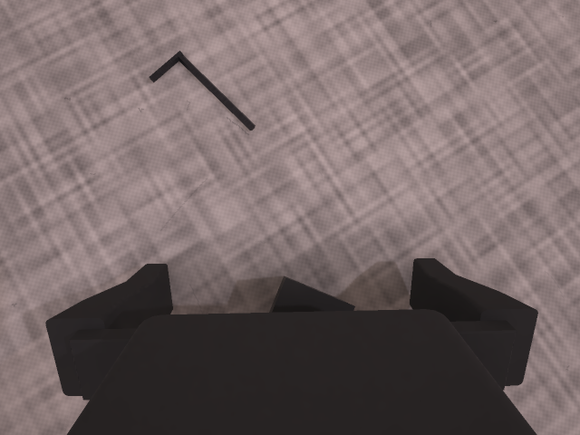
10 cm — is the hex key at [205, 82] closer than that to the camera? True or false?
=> False.
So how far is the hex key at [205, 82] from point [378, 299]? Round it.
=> About 13 cm.
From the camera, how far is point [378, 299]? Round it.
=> About 16 cm.
